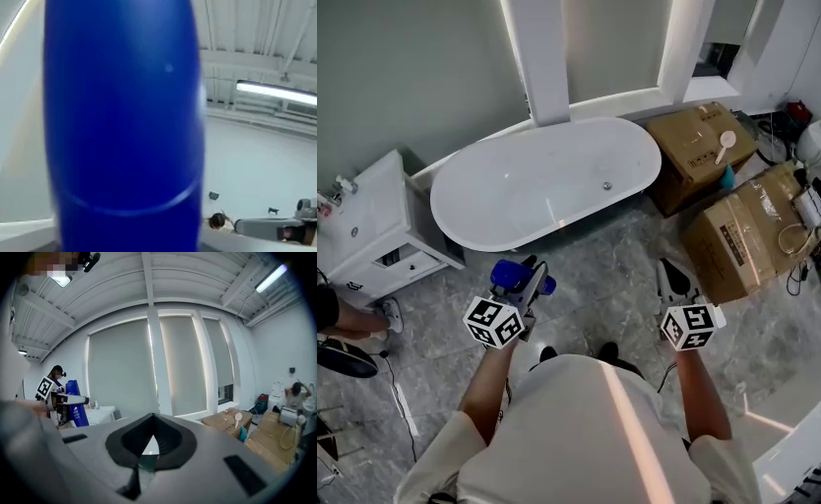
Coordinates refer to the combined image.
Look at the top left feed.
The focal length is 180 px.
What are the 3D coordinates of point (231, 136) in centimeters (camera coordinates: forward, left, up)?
(342.2, -137.5, -18.5)

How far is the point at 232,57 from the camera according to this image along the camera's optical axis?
2.207 m

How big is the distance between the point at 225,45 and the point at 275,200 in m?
2.660

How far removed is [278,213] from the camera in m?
2.795

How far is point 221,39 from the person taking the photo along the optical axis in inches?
83.96

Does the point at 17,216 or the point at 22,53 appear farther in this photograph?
the point at 17,216

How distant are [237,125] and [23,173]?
11.300 feet

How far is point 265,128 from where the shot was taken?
129.53 inches

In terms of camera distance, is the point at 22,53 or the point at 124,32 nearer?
the point at 124,32

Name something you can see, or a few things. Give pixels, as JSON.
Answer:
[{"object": "blue bottle", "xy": [123, 143]}]

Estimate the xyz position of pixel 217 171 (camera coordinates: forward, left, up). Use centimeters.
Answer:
(329.6, -110.3, -82.0)

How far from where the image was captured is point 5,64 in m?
0.710

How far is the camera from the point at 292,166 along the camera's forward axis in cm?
297.3

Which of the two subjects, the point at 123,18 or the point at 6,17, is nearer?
the point at 123,18

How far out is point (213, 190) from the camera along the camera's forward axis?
3.213 meters

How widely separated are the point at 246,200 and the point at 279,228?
331.2 cm

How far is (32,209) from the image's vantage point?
3.781 ft

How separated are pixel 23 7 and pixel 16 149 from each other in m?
0.922
